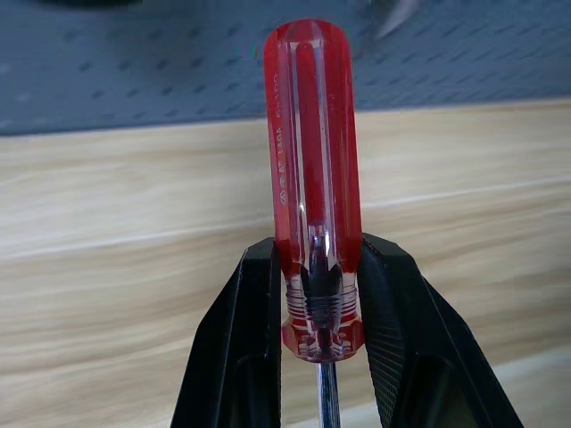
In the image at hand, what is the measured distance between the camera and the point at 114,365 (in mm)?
212

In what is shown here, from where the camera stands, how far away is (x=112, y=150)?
0.908 ft

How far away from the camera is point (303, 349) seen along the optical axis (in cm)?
9.6

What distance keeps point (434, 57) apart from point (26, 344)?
1.173 ft

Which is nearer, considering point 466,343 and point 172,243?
point 466,343

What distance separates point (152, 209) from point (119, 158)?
2.10 inches

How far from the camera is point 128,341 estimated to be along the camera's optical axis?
0.22 m

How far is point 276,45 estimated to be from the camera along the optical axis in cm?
8.7

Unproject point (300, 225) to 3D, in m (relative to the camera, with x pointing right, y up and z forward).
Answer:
(0.004, -0.002, 0.090)

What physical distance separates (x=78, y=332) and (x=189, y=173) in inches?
5.22

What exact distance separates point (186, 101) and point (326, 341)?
23.8 centimetres

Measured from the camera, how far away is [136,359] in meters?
0.21

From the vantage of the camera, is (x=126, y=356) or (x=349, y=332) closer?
(x=349, y=332)

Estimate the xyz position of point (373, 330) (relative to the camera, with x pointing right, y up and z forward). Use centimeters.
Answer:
(2.1, -2.7, 8.3)

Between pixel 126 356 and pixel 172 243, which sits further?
pixel 172 243

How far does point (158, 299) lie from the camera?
0.23 meters

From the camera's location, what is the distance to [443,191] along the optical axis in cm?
30.3
